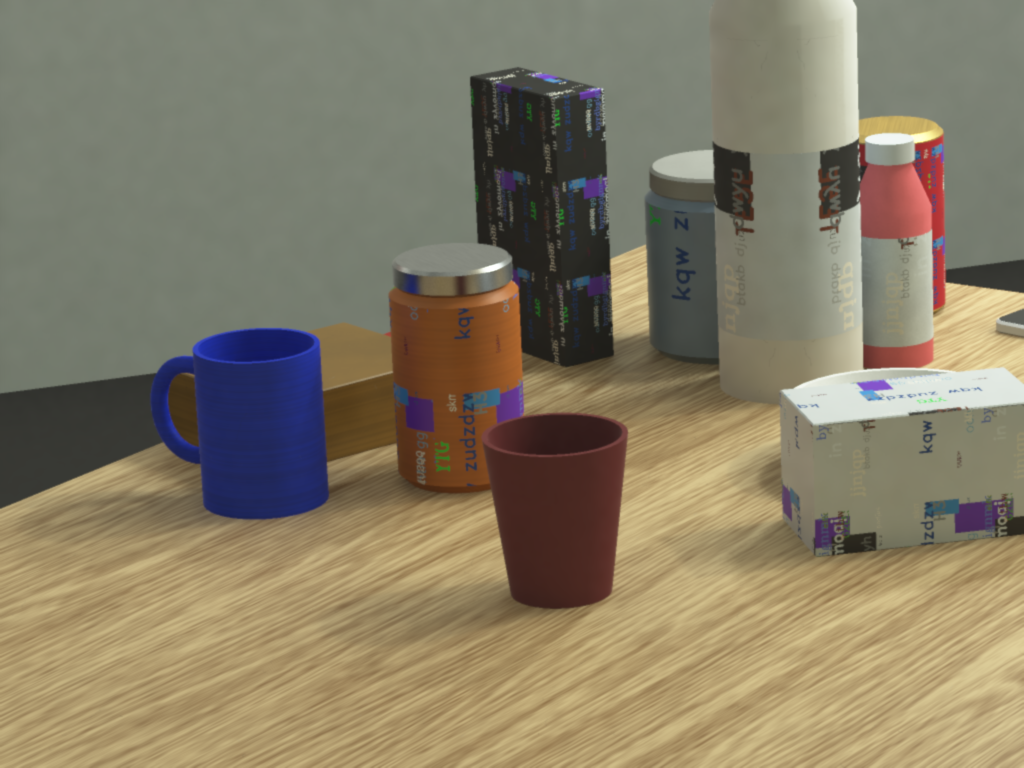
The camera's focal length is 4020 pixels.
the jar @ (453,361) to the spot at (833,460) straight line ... 0.24 m
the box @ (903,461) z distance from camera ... 2.15 m
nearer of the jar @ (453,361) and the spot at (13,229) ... the jar @ (453,361)
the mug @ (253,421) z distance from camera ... 2.24 m
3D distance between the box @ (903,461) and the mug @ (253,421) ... 0.37 m
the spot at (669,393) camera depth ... 2.46 m
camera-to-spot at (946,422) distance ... 2.15 m
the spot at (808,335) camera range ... 2.41 m
